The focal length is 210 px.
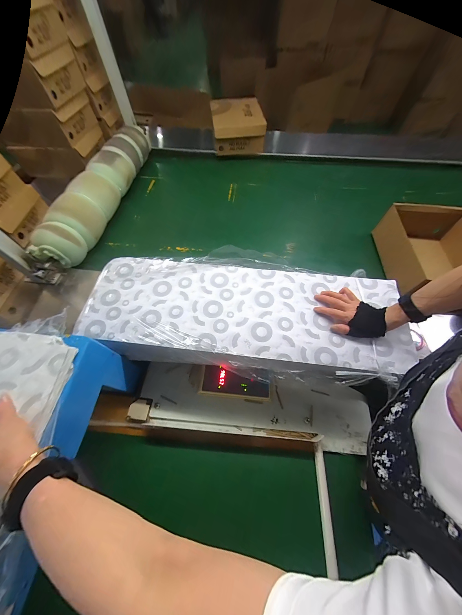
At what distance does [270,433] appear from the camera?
0.52 meters

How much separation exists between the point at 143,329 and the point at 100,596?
15.21 inches

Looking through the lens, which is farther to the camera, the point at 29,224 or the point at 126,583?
the point at 29,224

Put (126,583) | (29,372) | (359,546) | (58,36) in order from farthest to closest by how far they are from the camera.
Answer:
(58,36)
(359,546)
(29,372)
(126,583)

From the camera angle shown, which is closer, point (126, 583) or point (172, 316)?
point (126, 583)

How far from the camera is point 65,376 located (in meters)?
0.35

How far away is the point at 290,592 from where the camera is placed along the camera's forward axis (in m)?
0.14

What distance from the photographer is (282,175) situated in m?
1.05

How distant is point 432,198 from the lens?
0.99 m

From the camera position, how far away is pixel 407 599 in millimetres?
126

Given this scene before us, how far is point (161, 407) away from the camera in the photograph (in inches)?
21.67

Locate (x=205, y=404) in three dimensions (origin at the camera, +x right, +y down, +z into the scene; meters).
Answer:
(-0.069, 0.258, 0.559)

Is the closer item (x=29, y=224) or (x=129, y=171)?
(x=29, y=224)

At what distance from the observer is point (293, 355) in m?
0.46

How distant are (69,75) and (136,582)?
1304 millimetres

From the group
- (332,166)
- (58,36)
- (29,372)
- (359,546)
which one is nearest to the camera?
(29,372)

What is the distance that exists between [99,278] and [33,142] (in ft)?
2.45

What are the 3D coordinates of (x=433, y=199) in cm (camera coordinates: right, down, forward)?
(96.4, -51.5, 99.9)

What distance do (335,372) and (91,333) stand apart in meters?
0.55

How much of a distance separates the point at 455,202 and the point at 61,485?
1624 mm

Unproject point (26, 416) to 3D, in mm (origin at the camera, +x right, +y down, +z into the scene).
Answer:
(-301, 160, 308)

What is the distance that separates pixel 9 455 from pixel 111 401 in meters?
0.33

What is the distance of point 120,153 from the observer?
85.2cm
